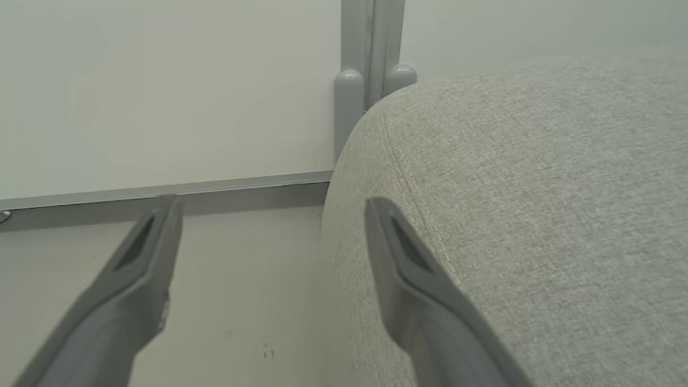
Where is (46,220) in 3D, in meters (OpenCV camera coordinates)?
(-0.495, 0.049, 0.697)

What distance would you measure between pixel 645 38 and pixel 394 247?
69.6 centimetres

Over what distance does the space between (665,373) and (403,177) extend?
0.469ft

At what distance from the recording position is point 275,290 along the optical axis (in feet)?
1.975

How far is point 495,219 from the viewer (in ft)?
0.719

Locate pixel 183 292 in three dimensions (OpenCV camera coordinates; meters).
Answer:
(-0.212, 0.134, 0.591)

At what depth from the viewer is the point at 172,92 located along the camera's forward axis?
0.569m

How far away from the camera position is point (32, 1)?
46.7cm

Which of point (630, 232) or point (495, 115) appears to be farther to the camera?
point (495, 115)

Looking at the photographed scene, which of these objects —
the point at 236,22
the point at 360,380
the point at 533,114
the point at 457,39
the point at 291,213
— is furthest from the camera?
the point at 291,213

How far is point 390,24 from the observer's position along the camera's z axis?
1.878 feet

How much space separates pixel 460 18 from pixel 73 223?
0.650 meters

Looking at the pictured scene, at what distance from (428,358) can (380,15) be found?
543 millimetres

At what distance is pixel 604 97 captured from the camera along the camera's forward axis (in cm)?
27.6

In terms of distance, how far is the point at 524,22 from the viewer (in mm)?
602

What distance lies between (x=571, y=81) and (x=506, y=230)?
0.443 ft

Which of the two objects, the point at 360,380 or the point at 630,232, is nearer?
the point at 630,232

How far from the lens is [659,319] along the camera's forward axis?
6.65 inches

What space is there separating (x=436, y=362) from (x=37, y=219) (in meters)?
0.819

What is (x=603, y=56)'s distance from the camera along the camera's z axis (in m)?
0.337

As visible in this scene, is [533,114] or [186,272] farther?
[186,272]

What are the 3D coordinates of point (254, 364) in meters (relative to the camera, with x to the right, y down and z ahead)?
(-0.101, 0.194, 0.520)

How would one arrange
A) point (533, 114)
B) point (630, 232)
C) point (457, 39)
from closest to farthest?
point (630, 232)
point (533, 114)
point (457, 39)
